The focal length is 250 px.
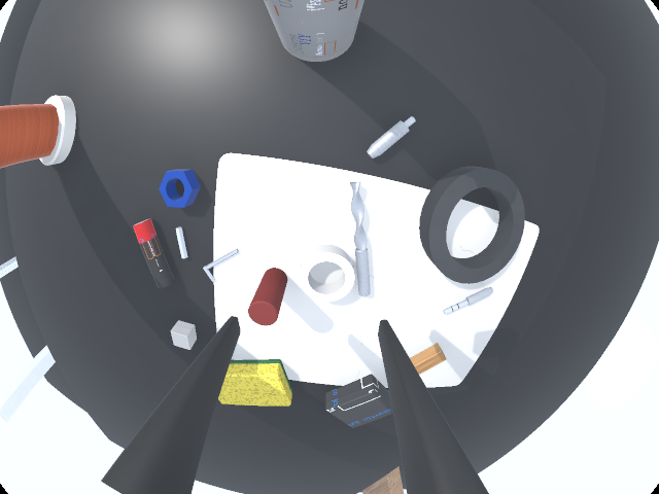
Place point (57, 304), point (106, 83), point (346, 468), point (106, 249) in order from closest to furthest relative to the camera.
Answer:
point (106, 83), point (106, 249), point (57, 304), point (346, 468)

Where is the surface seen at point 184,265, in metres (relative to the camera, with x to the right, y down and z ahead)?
(-0.149, 0.019, 0.231)

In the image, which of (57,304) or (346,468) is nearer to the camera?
(57,304)

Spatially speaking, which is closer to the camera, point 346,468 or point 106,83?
point 106,83

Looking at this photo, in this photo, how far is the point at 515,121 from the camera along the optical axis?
0.181m

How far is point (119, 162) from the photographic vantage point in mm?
188

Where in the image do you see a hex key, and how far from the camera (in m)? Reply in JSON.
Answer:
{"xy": [217, 261], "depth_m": 0.224}

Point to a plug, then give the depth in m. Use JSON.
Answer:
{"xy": [389, 138], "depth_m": 0.182}

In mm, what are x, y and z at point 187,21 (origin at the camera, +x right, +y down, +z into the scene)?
(-133, -213, 142)

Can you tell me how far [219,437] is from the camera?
370mm

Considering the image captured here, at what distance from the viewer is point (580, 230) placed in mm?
1183

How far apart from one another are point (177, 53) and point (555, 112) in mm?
396

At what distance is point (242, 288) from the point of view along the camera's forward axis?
239mm

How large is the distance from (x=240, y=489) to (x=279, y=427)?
617mm

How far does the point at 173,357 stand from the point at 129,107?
31.6 centimetres

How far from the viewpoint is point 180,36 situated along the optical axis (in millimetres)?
148

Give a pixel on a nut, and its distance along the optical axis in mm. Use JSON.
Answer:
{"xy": [172, 191], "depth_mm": 196}

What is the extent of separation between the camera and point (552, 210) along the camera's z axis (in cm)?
21.4

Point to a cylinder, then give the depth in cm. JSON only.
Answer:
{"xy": [268, 297], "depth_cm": 18.3}

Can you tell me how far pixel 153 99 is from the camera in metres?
0.169

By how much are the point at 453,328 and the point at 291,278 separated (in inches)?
7.76
